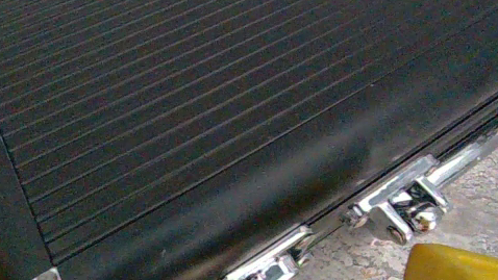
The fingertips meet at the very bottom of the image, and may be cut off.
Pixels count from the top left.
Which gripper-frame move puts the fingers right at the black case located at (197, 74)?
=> left by 0.000 m, then up by 0.037 m, then forward by 0.027 m
